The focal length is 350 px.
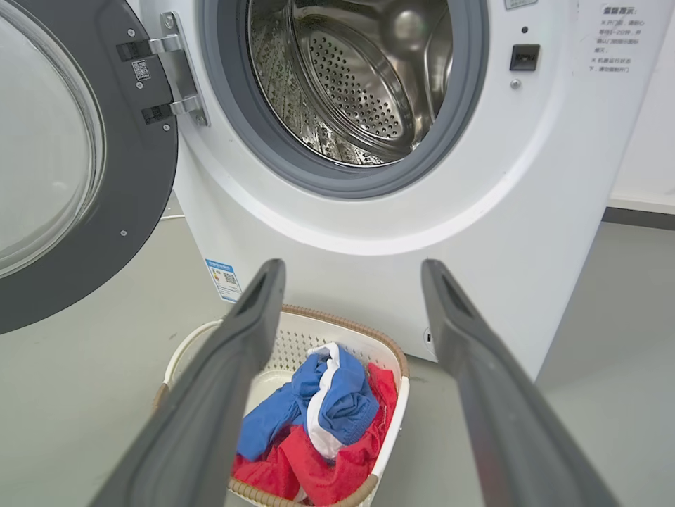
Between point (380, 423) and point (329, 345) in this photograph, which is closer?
point (380, 423)

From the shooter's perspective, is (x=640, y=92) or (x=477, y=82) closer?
(x=640, y=92)

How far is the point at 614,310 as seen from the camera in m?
0.658

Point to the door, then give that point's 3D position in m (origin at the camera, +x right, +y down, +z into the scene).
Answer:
[131,177], at (-0.269, -0.100, 0.457)

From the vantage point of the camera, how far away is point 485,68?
0.322m

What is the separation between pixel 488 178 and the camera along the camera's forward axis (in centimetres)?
37.6

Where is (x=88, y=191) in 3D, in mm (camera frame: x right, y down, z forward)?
(-309, -77, 432)

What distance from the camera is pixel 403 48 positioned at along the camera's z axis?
2.209 ft

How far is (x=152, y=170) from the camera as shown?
0.471m

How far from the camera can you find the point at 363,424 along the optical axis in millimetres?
426

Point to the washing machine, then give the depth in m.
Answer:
(391, 232), 0.474 m

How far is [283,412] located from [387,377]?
0.487 feet

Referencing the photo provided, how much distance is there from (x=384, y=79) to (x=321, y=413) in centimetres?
64.6

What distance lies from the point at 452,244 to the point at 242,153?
32.4 cm

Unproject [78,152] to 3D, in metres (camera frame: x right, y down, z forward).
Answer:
(-0.306, -0.119, 0.410)

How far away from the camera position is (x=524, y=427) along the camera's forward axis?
0.202ft

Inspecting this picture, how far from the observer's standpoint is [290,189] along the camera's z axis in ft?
1.677

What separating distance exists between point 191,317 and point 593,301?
851 mm

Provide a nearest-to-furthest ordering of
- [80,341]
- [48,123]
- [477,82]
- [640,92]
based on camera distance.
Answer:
[640,92], [477,82], [48,123], [80,341]
